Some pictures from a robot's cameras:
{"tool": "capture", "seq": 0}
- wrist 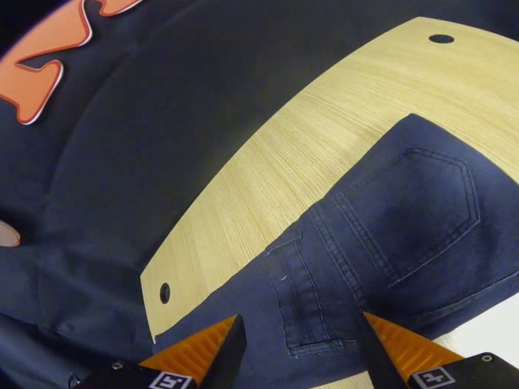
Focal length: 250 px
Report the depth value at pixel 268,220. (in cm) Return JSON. {"result_cm": 35.5}
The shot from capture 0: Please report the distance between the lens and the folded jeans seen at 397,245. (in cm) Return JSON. {"result_cm": 18.9}
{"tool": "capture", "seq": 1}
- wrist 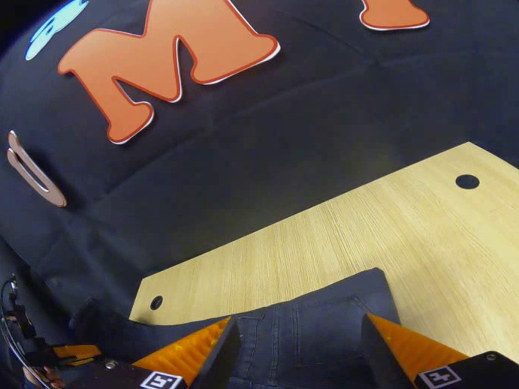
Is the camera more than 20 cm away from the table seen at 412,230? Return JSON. {"result": true}
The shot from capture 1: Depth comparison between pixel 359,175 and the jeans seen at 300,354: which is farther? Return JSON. {"result": "pixel 359,175"}
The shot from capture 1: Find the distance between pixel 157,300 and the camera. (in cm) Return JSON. {"result_cm": 59.7}
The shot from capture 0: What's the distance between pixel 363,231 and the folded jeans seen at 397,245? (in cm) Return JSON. {"result_cm": 3.9}
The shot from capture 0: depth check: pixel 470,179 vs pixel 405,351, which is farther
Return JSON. {"result": "pixel 470,179"}
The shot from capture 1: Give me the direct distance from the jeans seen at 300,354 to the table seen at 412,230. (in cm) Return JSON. {"result_cm": 30.7}
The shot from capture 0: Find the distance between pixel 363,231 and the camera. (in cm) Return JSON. {"result_cm": 22.0}
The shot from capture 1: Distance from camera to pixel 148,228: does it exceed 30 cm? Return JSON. {"result": true}
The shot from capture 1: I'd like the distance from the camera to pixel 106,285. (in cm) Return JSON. {"result_cm": 66.1}
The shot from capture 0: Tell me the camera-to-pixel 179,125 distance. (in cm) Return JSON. {"result_cm": 39.1}
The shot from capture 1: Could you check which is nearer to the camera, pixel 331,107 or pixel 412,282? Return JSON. {"result": "pixel 412,282"}
